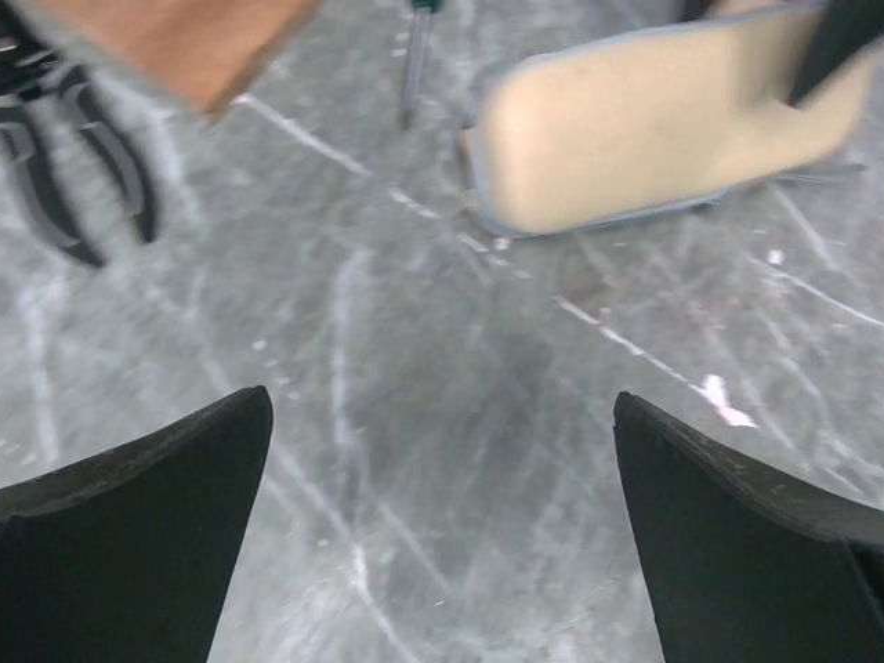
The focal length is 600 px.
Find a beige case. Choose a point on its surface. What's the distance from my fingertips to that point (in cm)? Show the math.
Where the fingertips would meet: pixel (440, 405), depth: about 14.9 cm
Beige case: pixel (640, 120), depth: about 24.1 cm
Ahead = object depth - fingertip depth = 24.1 - 14.9 = 9.2 cm
Right of the fingertips: about 7.7 cm
Down from the fingertips: about -10.4 cm
Total distance = sqrt(ahead^2 + right^2 + down^2) = sqrt(9.2^2 + 7.7^2 + (-10.4)^2) = 15.9 cm
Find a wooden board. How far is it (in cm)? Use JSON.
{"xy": [200, 44], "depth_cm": 30.1}
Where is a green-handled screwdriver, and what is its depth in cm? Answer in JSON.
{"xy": [416, 54], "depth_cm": 32.2}
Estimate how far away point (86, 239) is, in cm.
28.6
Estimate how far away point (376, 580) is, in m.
0.262
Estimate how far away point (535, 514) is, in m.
0.272
